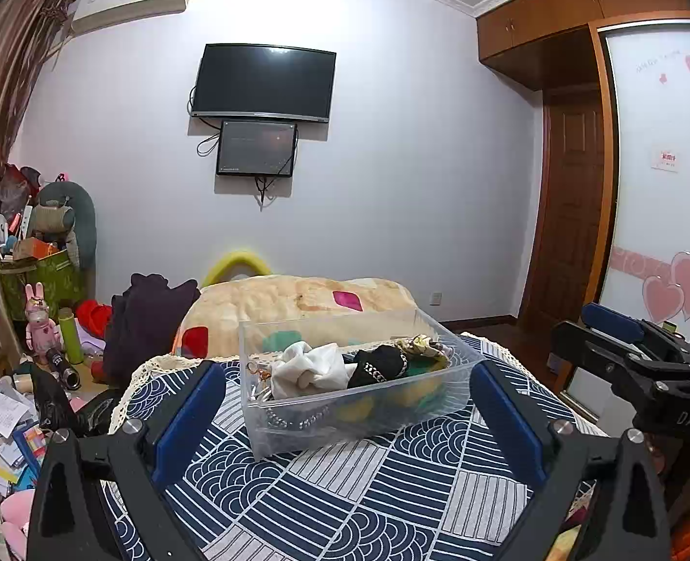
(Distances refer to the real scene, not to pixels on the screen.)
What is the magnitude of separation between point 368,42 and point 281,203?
1136mm

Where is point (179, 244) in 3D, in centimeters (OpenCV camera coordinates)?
(-89.4, -19.0, 143.0)

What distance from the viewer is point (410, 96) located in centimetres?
154.6

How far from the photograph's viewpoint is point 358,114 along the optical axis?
1.503 metres

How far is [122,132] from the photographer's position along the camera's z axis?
1137 mm

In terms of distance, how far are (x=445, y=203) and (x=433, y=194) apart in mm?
111

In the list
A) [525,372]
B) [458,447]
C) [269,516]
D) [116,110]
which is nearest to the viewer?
[269,516]

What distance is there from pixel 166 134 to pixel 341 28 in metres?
1.161

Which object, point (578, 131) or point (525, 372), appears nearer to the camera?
point (525, 372)

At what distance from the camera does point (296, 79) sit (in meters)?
1.290

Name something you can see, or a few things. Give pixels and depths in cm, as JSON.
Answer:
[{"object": "bin", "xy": [348, 402], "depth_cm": 24.8}]

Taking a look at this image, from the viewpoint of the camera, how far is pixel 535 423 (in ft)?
0.211

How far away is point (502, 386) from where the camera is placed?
0.084 meters

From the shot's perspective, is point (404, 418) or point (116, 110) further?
point (116, 110)

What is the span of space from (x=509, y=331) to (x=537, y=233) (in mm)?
824

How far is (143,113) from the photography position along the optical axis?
114.7 centimetres

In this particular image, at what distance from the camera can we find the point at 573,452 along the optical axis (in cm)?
4.8

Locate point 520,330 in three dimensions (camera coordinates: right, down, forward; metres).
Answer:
(1.456, 0.414, 2.158)
